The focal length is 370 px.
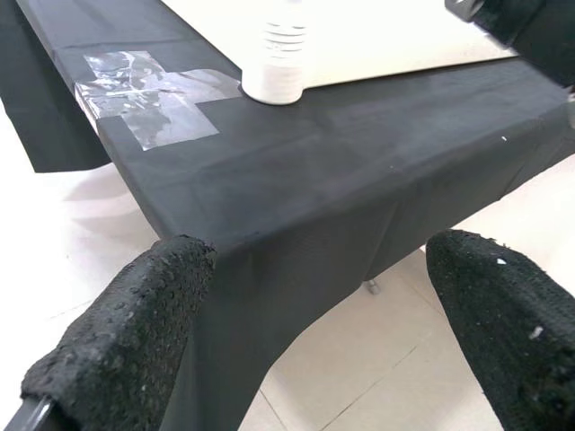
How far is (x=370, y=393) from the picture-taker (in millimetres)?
880

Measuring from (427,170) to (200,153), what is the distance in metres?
0.159

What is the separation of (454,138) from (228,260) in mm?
231

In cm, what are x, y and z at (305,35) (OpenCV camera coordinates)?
(1.3, -12.7, 24.4)

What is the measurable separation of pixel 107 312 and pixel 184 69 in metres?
0.267

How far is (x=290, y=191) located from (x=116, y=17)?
0.903 ft

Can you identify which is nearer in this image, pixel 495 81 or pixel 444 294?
pixel 444 294

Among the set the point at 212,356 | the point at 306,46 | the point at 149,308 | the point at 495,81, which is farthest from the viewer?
the point at 495,81

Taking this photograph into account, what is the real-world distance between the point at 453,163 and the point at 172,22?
0.953 ft

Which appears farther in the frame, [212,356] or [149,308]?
[212,356]

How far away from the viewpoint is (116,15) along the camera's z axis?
341 mm

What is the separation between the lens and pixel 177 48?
311mm

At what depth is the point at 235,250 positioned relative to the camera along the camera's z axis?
168mm

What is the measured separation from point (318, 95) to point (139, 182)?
17.2cm

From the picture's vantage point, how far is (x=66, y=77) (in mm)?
260

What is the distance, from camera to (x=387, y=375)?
3.023ft

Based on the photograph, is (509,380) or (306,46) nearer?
(509,380)

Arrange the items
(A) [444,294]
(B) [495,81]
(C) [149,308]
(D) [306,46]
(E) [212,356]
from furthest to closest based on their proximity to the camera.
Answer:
(B) [495,81] → (D) [306,46] → (E) [212,356] → (A) [444,294] → (C) [149,308]

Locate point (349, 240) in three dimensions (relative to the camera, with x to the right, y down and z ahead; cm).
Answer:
(3.9, 1.2, 22.8)

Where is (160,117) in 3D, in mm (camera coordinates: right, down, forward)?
(-82, -68, 235)

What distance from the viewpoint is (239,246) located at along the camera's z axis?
0.170 m

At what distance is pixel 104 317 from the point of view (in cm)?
6.2

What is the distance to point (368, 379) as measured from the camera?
0.904 m
